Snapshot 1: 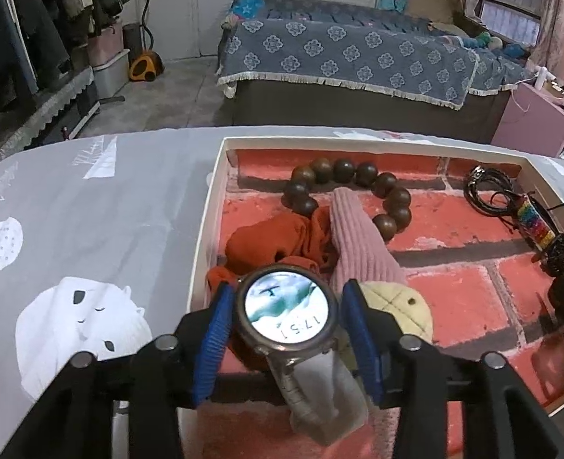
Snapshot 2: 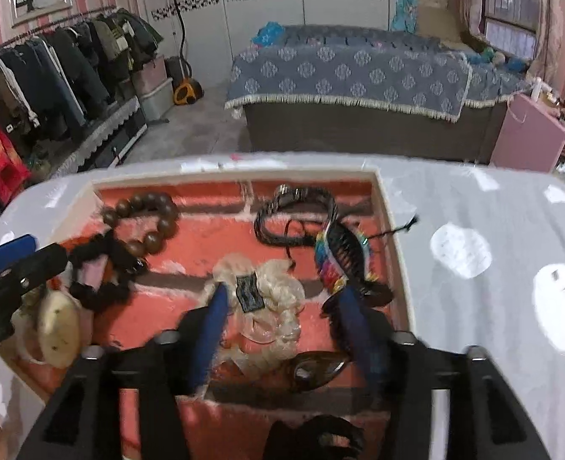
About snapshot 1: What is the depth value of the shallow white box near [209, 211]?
Maybe 0.18 m.
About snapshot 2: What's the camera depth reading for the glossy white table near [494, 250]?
It's about 0.18 m away.
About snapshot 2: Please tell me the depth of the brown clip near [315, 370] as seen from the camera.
I'd estimate 0.13 m.
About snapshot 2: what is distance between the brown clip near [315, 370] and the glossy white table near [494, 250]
Roughly 0.18 m in a straight line.
